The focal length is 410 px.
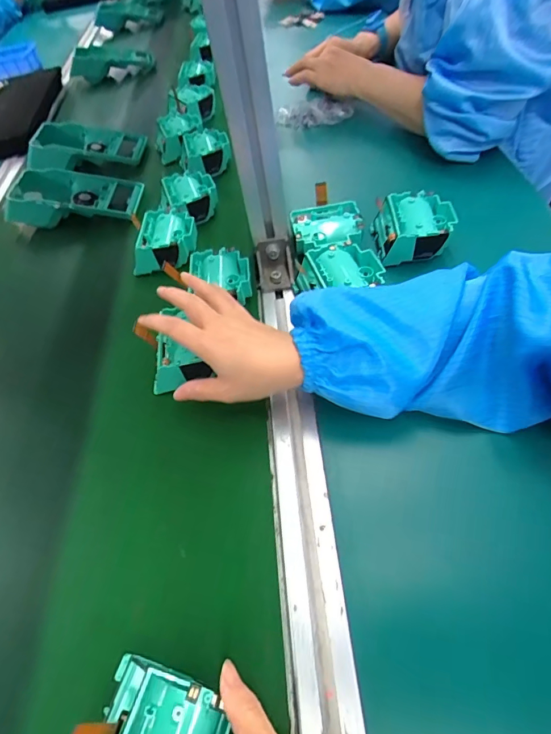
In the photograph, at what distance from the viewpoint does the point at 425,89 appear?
501 millimetres

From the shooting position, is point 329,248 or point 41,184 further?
point 41,184

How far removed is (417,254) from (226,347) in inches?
9.55

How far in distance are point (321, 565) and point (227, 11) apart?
400 mm

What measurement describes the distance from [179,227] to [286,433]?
29.8cm

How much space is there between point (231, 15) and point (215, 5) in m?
0.014

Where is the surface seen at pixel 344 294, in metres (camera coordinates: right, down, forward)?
(0.054, -0.057, 0.325)

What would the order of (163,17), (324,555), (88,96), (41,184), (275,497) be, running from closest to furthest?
(324,555)
(275,497)
(41,184)
(88,96)
(163,17)

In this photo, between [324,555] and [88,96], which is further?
[88,96]

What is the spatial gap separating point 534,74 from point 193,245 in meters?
0.418

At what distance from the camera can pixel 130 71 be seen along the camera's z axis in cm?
100.2

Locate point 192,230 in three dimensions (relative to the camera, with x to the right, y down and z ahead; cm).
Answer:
(-10.0, -16.4, 49.8)

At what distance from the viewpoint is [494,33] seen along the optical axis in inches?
16.86

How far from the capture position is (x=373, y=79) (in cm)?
59.8

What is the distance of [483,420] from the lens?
1.065ft

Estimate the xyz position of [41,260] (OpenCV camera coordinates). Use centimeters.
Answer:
(-33.9, -15.4, 60.0)

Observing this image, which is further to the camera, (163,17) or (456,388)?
(163,17)

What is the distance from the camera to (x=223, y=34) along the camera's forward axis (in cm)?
30.8

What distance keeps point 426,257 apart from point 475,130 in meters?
0.194

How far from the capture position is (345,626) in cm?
26.7

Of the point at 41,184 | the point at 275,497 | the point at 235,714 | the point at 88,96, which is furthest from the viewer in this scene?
the point at 88,96

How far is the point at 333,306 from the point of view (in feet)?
1.040

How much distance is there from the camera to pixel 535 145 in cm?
56.3
